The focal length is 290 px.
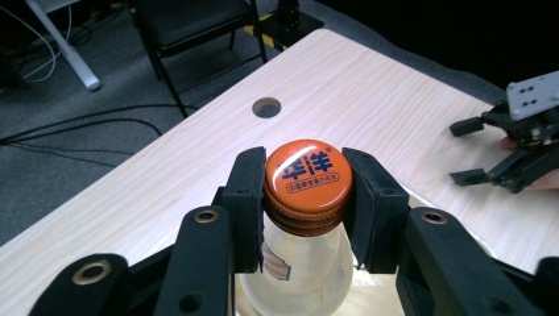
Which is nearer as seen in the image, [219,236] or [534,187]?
[219,236]

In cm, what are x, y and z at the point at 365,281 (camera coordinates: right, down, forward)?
(9.3, 13.3, 30.9)

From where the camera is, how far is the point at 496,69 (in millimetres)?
1137

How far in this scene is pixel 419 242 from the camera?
6.4cm

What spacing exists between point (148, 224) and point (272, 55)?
1343mm

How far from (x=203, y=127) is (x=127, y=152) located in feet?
3.105

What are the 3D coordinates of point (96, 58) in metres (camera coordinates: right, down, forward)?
(-1.046, -0.571, 1.624)

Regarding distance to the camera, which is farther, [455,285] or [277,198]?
[277,198]

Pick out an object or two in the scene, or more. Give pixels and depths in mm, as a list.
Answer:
- bottle [306,263]: 103 mm

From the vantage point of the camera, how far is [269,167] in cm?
9.4

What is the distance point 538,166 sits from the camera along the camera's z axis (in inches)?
12.56

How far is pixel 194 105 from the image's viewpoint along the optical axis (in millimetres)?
1378

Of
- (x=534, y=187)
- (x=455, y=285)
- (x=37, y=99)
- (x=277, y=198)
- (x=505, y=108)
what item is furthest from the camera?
(x=37, y=99)

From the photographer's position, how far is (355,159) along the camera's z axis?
0.322 feet

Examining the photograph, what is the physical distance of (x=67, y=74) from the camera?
1.559 meters

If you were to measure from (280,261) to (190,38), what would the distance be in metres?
1.071

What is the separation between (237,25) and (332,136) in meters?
0.824

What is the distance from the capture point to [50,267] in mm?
357
